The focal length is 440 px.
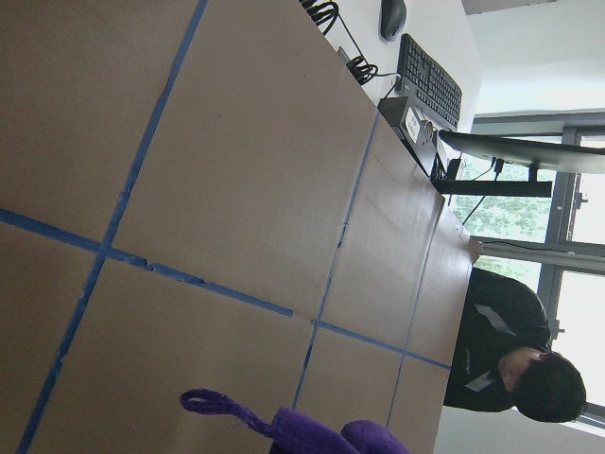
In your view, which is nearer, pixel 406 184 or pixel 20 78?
pixel 20 78

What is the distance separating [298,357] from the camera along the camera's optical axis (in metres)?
0.682

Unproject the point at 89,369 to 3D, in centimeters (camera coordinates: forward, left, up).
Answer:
(40.9, 19.9, -13.0)

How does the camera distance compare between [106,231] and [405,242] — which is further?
[405,242]

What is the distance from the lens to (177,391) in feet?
1.628

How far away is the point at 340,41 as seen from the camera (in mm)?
850

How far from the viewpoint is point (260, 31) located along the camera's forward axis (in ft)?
1.783

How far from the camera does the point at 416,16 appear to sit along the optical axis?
1136mm

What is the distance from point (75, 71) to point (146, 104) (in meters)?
0.071

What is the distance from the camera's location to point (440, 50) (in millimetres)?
1299

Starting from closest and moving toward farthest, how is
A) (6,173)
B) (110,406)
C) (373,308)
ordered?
(6,173) → (110,406) → (373,308)

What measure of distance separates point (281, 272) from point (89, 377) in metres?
0.284

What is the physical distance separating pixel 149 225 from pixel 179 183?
0.056 meters

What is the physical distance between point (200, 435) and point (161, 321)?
0.166 metres

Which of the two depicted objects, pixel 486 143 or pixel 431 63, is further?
pixel 431 63

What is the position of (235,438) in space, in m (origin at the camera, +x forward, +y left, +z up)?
(0.584, 0.089, -0.278)

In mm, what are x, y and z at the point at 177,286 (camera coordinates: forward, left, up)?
(482, 138, -62)

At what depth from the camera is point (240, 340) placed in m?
0.572

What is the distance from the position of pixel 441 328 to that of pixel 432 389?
169 millimetres

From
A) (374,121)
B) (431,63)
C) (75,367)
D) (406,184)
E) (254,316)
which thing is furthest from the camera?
(431,63)

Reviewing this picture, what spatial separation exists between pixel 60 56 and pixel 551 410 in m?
1.540

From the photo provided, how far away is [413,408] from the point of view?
3.659ft

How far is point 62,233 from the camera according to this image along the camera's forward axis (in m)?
0.378
